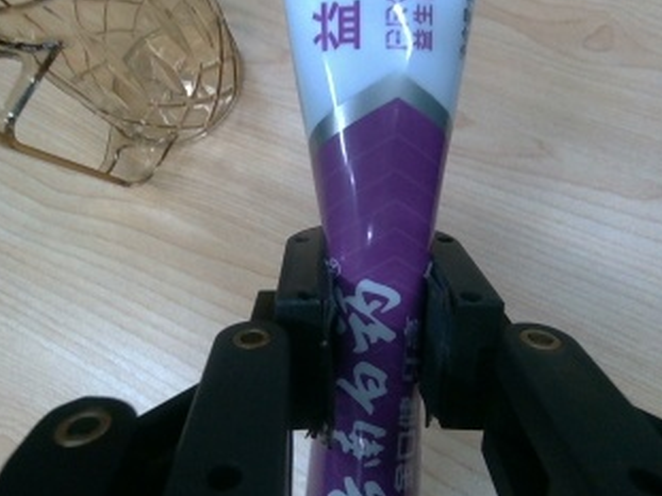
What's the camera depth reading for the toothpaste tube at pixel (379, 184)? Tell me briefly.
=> About 80 millimetres.
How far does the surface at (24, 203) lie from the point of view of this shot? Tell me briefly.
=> 224 millimetres, roughly.
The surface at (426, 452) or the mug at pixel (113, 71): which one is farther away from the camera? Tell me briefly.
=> The surface at (426, 452), by depth.
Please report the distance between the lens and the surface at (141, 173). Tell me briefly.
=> The camera is 208 millimetres from the surface at (141, 173).
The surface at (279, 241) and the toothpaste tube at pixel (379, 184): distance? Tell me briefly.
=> Just about 129 millimetres.
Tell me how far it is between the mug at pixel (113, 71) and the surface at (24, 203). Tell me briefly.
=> Roughly 109 millimetres in a straight line.
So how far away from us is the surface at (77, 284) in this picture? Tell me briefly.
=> 212 millimetres or so.
